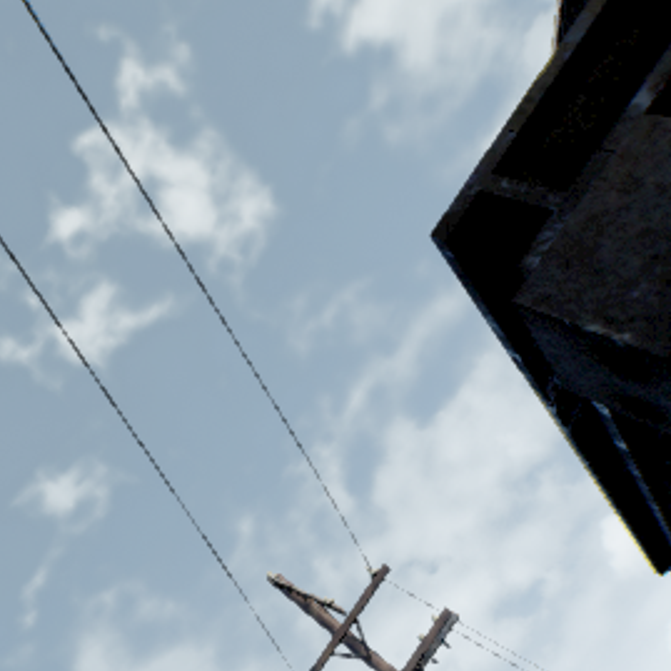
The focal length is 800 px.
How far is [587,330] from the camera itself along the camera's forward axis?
119cm

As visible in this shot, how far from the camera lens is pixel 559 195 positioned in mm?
1315

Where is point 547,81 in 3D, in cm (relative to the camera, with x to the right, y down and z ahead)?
(31, -39, 143)

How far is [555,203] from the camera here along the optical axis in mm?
1313

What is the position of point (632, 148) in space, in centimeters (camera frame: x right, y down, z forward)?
(40, -25, 129)

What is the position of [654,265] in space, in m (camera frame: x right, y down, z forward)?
(0.41, -0.08, 1.19)

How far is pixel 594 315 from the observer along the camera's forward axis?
3.91 feet

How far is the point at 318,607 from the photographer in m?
11.7

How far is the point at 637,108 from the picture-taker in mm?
1329

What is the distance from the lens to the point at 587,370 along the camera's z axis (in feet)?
4.42

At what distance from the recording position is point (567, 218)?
1.29 metres

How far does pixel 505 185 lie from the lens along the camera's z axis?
1.37m
